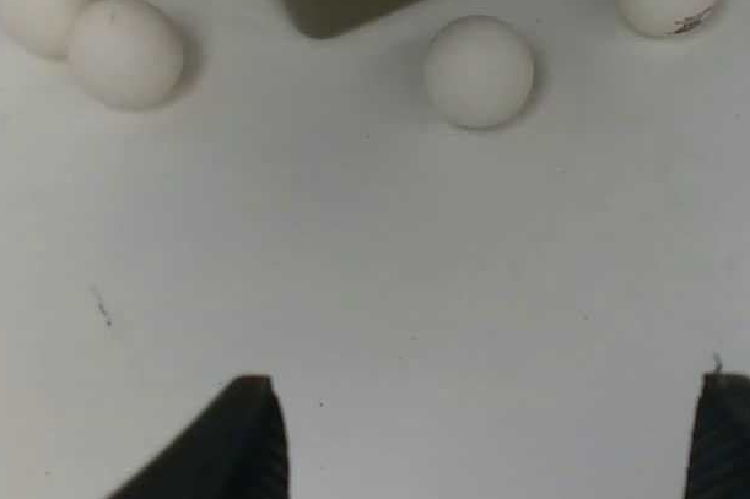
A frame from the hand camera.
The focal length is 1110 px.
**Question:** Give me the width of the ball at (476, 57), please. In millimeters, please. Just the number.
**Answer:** 39

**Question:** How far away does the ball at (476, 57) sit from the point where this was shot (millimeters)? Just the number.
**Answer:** 377

